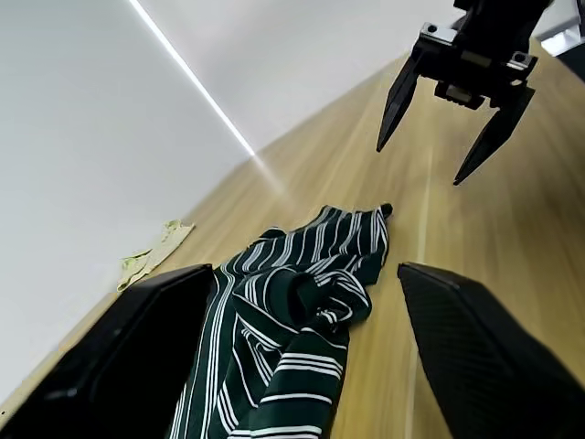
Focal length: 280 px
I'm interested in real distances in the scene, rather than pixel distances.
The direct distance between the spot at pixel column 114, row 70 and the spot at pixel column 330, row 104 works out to 653 millimetres.
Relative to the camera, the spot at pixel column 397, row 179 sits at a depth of 347 millimetres.
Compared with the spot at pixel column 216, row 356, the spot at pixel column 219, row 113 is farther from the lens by 794 millimetres.
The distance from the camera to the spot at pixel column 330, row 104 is 905 millimetres.
